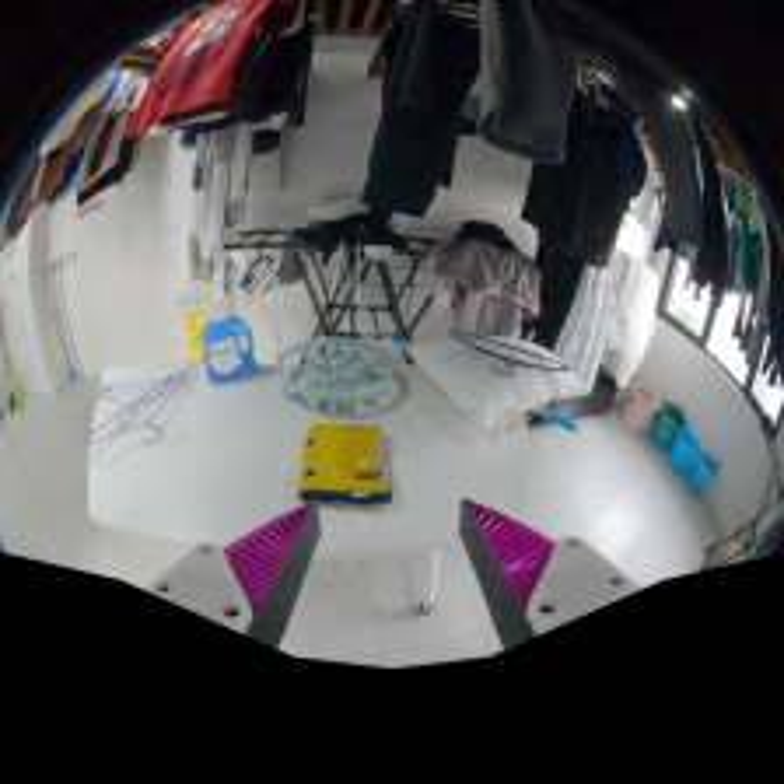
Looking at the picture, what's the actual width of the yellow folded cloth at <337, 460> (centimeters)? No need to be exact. about 14 cm
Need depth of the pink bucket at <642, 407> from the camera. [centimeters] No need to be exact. about 206 cm
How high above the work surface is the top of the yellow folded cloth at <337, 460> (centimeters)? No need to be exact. about 4 cm
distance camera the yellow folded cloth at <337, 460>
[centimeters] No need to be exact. about 57 cm
